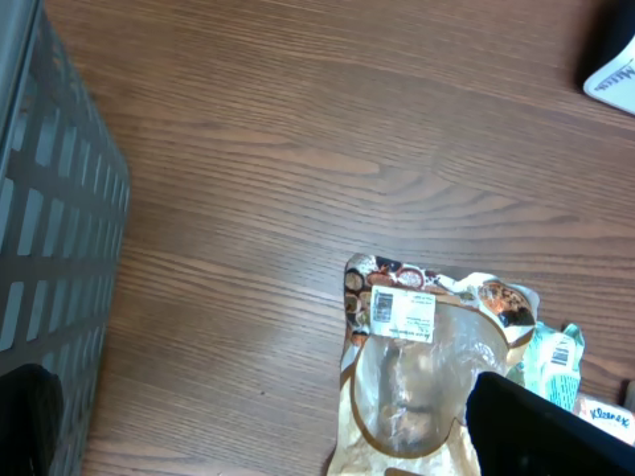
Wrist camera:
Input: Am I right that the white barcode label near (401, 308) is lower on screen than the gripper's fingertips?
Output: no
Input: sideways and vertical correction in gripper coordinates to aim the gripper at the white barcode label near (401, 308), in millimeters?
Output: right 112 millimetres, down 127 millimetres
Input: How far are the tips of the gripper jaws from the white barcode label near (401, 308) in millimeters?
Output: 270 millimetres
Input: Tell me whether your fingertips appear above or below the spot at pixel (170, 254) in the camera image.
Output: below
